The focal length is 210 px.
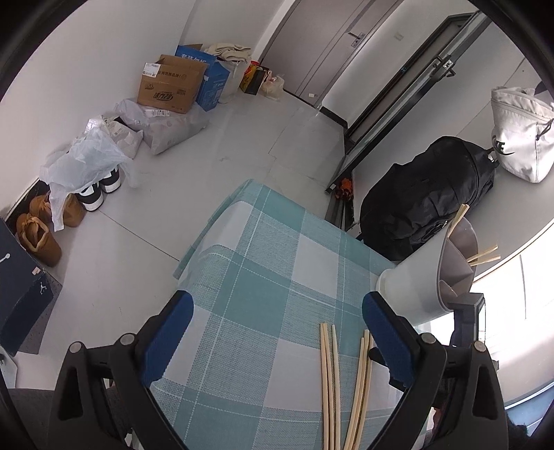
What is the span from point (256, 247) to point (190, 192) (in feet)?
1.996

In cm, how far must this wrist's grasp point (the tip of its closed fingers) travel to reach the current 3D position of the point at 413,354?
8.9

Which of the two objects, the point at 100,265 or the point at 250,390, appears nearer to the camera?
the point at 250,390

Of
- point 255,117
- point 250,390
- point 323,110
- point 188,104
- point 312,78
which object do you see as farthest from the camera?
point 323,110

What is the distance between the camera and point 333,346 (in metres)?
0.218

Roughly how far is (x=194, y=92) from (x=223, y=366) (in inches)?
39.34

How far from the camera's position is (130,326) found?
1.446 ft

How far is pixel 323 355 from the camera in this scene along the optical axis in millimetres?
206

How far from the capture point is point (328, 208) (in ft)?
3.511

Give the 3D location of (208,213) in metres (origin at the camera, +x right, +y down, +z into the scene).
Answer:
(-0.245, -0.083, 0.737)

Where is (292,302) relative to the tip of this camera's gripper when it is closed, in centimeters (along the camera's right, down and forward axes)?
(1.8, 3.7, 9.7)

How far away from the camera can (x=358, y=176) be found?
1222 millimetres

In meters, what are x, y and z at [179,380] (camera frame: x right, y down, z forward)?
(-0.079, 0.117, 0.132)

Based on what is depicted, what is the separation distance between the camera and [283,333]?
0.202 meters

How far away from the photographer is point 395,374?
6.3 cm

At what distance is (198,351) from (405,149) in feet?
3.641

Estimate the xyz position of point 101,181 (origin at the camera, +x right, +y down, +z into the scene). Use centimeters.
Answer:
(-57.7, -18.3, 51.2)

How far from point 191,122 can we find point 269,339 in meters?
0.956

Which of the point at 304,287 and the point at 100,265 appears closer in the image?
the point at 304,287

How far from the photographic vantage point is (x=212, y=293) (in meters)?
0.189

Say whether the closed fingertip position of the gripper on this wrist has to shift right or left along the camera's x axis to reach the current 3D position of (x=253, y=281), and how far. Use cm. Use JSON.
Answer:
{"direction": "left", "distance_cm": 2.4}

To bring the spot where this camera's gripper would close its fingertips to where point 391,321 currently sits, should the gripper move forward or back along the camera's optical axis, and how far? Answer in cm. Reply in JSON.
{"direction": "back", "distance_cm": 5.2}

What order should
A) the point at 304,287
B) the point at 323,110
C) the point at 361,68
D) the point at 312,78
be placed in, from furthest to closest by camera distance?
1. the point at 323,110
2. the point at 312,78
3. the point at 361,68
4. the point at 304,287

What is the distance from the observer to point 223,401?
13.9cm

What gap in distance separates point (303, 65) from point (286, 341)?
2.449 m

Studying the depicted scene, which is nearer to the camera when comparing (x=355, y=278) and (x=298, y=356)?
(x=298, y=356)

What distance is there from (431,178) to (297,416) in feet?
1.882
